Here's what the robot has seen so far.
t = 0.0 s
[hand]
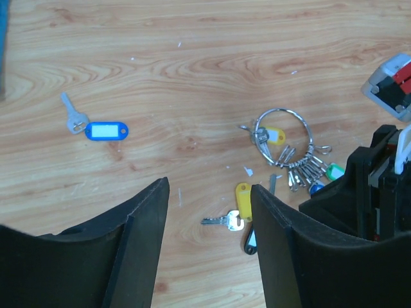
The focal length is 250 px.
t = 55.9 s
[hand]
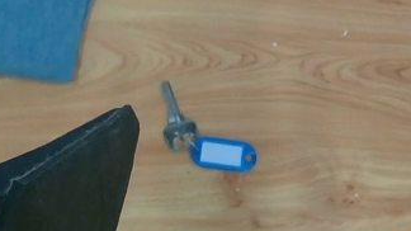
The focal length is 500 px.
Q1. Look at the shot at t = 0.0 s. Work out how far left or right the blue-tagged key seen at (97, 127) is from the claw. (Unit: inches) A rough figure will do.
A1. Left: 5 inches

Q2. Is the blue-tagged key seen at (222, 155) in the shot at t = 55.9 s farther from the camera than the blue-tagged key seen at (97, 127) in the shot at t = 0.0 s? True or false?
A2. True

